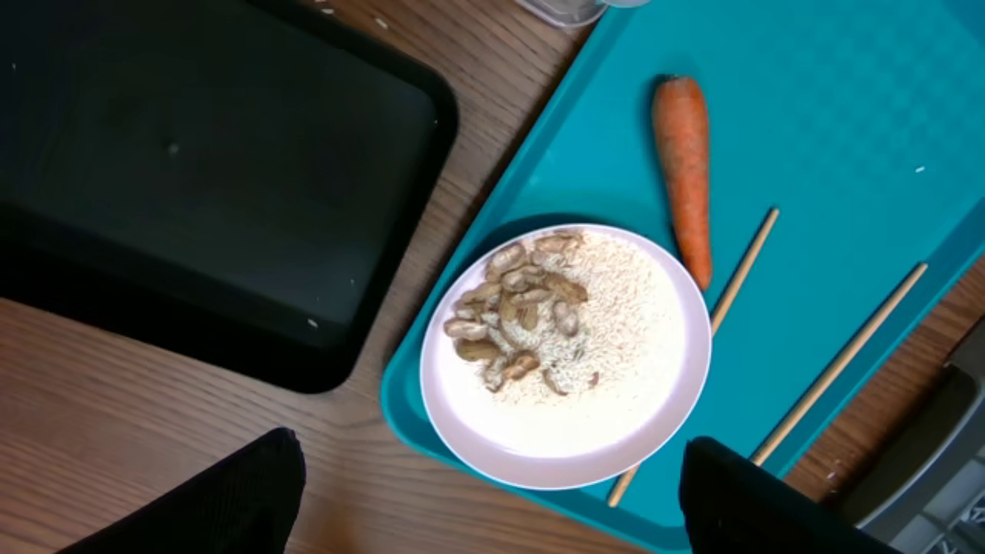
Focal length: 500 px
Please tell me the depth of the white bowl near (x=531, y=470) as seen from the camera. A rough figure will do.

34 cm

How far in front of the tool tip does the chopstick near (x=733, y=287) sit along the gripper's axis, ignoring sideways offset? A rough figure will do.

22 cm

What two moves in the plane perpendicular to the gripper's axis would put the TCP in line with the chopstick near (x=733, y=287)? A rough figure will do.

16 cm to the right / 8 cm down

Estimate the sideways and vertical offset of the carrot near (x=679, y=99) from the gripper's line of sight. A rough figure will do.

10 cm to the right / 4 cm up

